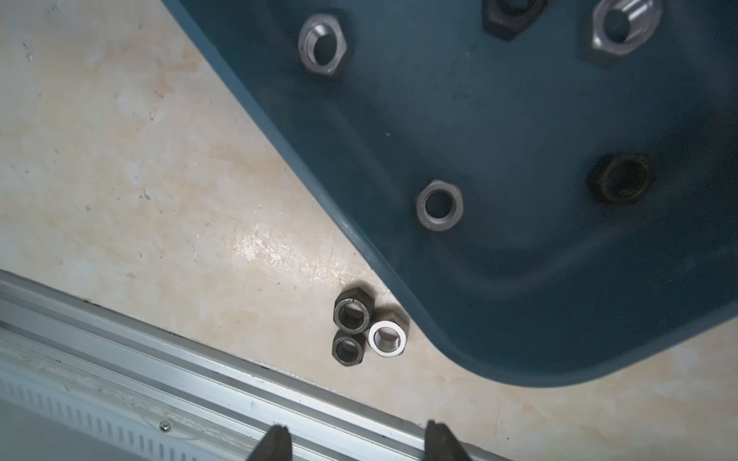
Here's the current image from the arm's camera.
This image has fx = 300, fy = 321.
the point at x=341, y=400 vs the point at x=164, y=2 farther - the point at x=341, y=400
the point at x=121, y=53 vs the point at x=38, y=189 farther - the point at x=38, y=189
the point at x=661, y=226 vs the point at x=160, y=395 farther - the point at x=160, y=395
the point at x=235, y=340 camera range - 22.0 cm
